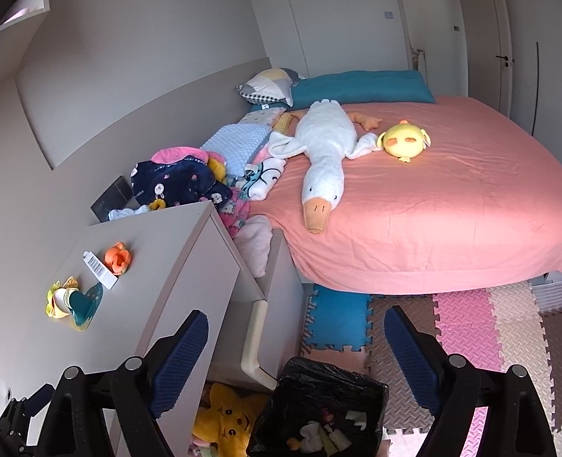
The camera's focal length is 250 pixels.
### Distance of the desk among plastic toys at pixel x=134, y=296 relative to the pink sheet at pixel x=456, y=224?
about 86.7 cm

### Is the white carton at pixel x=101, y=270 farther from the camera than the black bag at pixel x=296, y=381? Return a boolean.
false

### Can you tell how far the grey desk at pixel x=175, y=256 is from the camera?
about 34.6 cm

